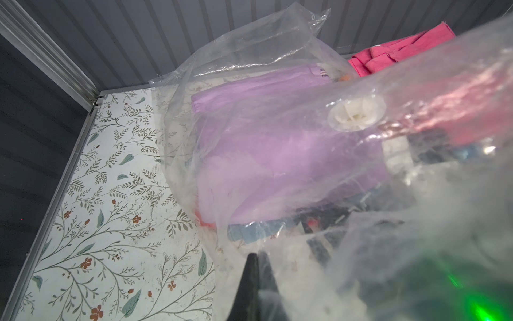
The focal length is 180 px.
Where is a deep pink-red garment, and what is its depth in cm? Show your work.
Pixel: (378, 57)
Edge pixels: (353, 67), (450, 28)
Span in the image = sqrt((450 - 353)**2 + (67 - 28)**2) = 105 px
Physical span ~ 21.6 cm
Distance = focal length * physical span / span in the image = 180 * 21.6 / 105 = 37.0 cm
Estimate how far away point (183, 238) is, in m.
0.301
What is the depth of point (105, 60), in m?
0.460
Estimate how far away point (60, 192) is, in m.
0.369
